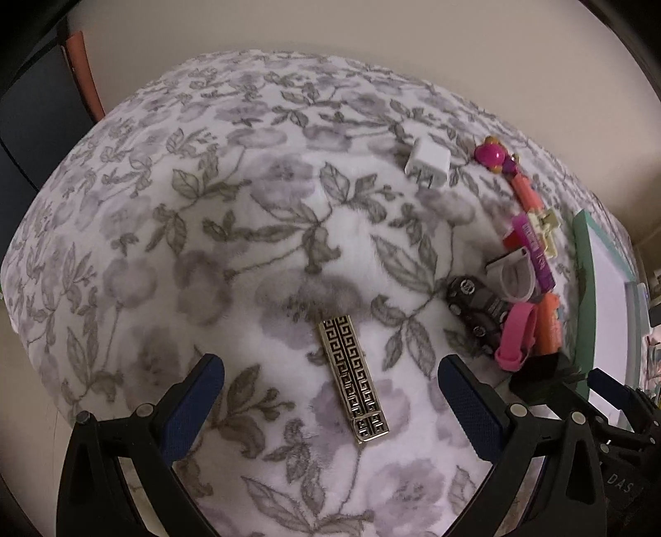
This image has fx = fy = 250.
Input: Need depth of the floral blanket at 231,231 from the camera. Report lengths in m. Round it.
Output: Depth: 0.19 metres.
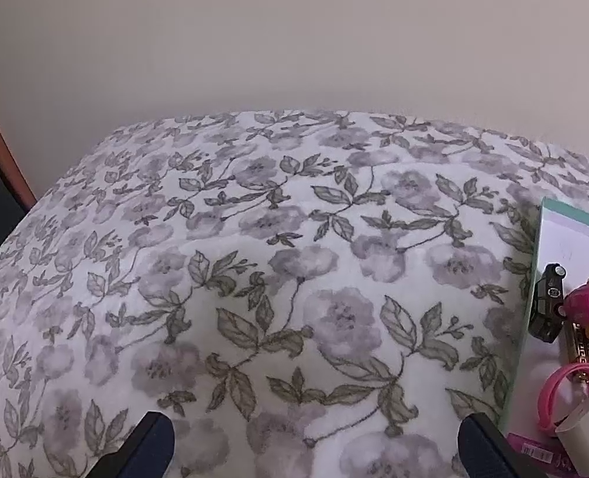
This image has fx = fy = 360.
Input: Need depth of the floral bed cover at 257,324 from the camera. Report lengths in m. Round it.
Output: Depth: 0.31 metres.
